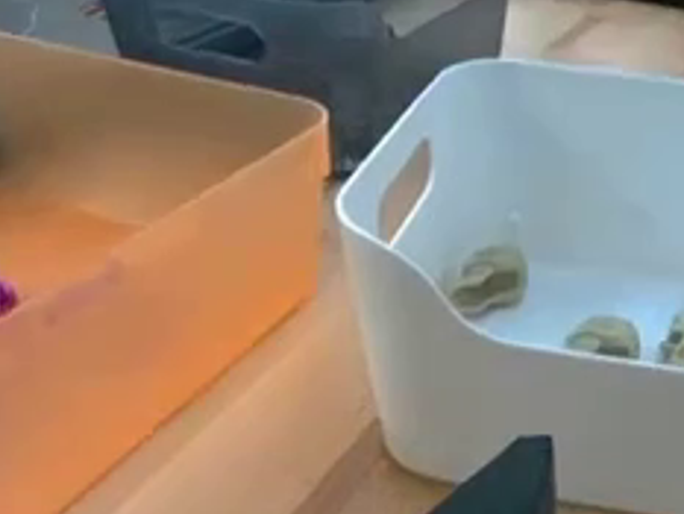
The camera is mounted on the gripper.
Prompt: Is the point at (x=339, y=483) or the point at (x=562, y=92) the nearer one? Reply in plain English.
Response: The point at (x=339, y=483) is closer.

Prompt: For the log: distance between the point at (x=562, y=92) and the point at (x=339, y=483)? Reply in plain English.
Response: About 157 mm.

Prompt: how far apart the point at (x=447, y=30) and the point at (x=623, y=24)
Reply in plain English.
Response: Around 212 mm, point to point.

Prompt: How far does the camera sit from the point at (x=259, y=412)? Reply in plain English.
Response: That's 308 mm.

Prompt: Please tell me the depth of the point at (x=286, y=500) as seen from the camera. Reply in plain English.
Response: Estimated at 273 mm.

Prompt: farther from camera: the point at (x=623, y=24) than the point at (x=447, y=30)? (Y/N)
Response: Y

